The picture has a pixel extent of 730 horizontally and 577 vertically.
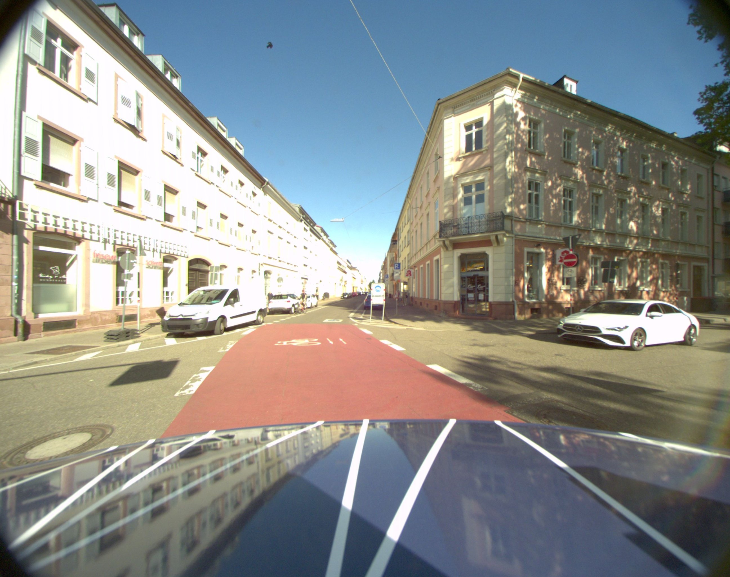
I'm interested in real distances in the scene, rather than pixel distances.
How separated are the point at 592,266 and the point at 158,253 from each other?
77.7ft

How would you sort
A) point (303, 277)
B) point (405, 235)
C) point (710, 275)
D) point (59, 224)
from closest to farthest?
point (59, 224)
point (710, 275)
point (405, 235)
point (303, 277)

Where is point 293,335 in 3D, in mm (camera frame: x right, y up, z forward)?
(-2747, -1676, 9641)

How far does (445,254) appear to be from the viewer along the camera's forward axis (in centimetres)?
1427

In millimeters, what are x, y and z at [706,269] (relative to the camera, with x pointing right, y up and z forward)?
(26612, 1703, 20056)

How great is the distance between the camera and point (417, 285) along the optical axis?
81.7 ft

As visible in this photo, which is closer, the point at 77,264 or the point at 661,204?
the point at 77,264

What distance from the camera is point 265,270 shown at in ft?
83.2

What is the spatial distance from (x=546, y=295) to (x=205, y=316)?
1597 centimetres

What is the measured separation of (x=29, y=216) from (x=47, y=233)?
0.67 m

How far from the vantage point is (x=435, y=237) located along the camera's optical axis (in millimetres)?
16608

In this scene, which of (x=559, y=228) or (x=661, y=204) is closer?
(x=559, y=228)

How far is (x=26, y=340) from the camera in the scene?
7988 mm

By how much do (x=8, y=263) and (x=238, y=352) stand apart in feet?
24.5

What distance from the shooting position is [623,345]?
6860mm

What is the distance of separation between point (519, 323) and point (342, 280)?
221 feet

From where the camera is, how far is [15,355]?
6875mm

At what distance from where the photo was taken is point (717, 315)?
1688 cm

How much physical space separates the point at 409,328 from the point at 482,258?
8.27m

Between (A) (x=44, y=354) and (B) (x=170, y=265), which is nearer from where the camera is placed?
(A) (x=44, y=354)

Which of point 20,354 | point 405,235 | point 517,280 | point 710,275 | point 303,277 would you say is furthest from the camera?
point 303,277

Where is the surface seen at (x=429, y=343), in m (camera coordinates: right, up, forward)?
(2.09, -1.73, 8.55)

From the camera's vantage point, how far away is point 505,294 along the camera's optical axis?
12593 mm
